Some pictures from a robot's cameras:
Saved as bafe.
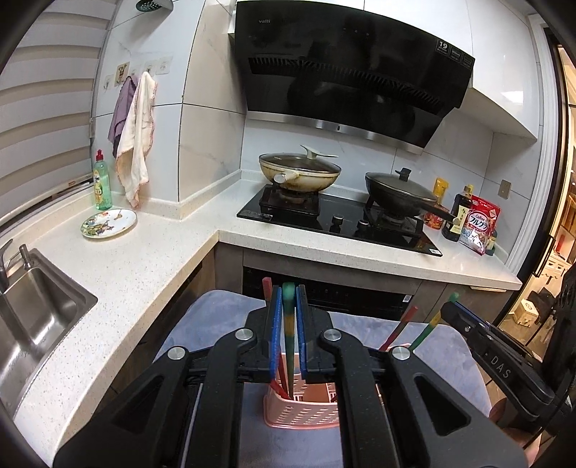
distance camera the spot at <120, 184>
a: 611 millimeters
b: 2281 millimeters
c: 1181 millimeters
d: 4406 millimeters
a: 611 millimeters
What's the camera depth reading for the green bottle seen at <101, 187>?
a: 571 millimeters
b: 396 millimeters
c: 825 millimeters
a: 571 millimeters
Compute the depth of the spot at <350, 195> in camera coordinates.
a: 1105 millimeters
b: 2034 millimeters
a: 1105 millimeters
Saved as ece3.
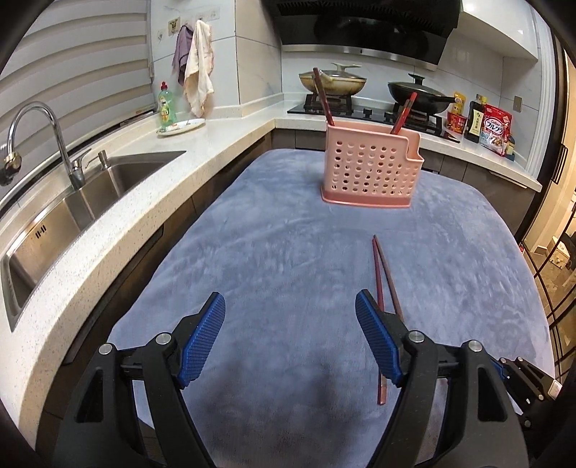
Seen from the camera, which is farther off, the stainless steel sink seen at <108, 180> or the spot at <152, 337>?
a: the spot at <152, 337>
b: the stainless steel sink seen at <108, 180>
b: the stainless steel sink seen at <108, 180>
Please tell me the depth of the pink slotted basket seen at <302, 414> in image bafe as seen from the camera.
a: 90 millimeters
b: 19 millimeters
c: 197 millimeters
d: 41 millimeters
c: 197 millimeters
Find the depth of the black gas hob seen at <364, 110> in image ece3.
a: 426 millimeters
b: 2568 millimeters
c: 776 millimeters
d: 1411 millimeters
c: 776 millimeters
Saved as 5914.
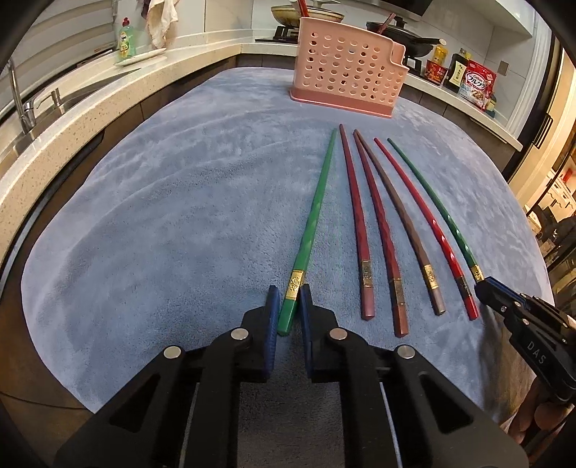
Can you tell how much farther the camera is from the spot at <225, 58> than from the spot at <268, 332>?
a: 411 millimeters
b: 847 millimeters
a: 411 millimeters
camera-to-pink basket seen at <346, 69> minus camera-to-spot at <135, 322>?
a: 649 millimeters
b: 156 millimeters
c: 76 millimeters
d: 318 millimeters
b: 156 millimeters
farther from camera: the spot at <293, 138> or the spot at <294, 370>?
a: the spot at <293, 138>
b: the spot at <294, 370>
a: the spot at <293, 138>
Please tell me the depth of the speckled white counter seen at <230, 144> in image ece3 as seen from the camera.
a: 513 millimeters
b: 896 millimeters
a: 513 millimeters
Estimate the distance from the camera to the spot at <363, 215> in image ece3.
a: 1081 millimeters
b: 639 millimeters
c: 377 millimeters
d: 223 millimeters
c: 377 millimeters
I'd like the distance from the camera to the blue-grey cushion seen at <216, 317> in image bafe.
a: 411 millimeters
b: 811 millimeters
a: 411 millimeters
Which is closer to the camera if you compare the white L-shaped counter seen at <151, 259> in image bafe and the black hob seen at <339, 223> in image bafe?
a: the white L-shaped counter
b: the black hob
a: the white L-shaped counter
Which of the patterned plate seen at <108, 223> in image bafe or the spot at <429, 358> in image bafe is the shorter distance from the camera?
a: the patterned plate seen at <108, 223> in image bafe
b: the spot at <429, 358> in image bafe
b: the spot at <429, 358> in image bafe
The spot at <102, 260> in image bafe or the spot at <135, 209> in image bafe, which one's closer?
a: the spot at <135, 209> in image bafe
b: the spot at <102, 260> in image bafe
b: the spot at <102, 260> in image bafe
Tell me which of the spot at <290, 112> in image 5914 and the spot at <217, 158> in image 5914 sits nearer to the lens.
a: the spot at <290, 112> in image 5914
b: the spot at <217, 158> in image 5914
b: the spot at <217, 158> in image 5914
